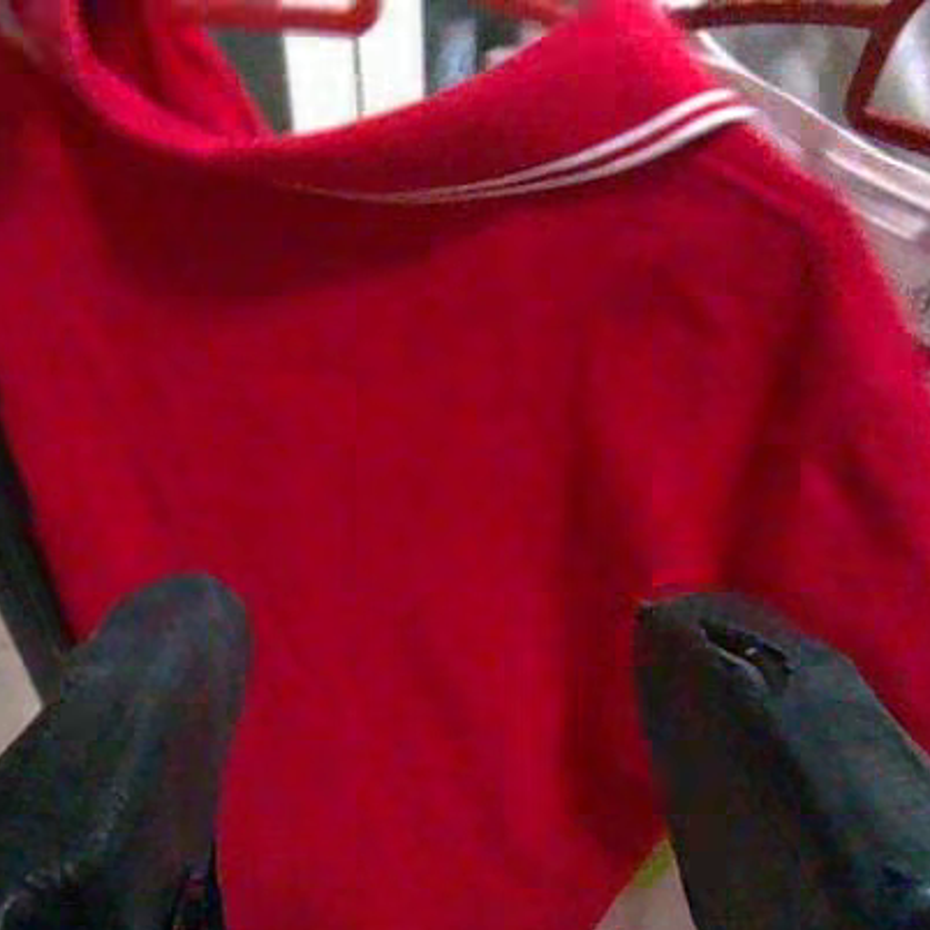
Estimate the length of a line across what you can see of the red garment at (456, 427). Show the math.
Actual size ~ 25.5 cm
Opposite edges: (55, 575), (878, 273)
Apparent size = sqrt((878 - 55)**2 + (575 - 273)**2) = 877 px
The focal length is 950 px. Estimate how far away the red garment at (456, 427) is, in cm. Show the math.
Depth = focal length * actual size / apparent size = 950 * 25.5 / 877 = 27.6 cm
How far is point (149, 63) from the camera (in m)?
0.274
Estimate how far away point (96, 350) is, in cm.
30.5
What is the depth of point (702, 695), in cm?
8.2
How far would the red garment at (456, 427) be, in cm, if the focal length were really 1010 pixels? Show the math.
Depth = focal length * actual size / apparent size = 1010 * 25.5 / 877 = 29.4 cm
